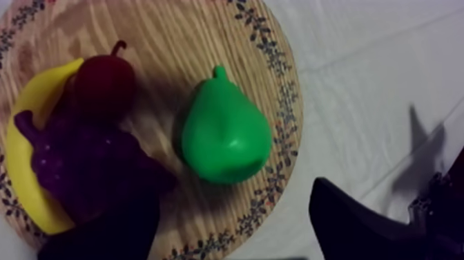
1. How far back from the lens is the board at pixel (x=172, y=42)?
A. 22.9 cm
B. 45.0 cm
A
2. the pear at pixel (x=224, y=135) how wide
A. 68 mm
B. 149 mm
A
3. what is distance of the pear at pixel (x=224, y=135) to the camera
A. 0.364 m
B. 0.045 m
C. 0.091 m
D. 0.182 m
D
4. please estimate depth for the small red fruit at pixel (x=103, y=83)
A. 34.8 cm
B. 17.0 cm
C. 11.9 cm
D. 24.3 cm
B
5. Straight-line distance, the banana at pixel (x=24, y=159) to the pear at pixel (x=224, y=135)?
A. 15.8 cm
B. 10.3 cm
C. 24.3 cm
A
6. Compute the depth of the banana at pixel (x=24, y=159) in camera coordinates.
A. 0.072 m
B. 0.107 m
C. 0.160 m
C
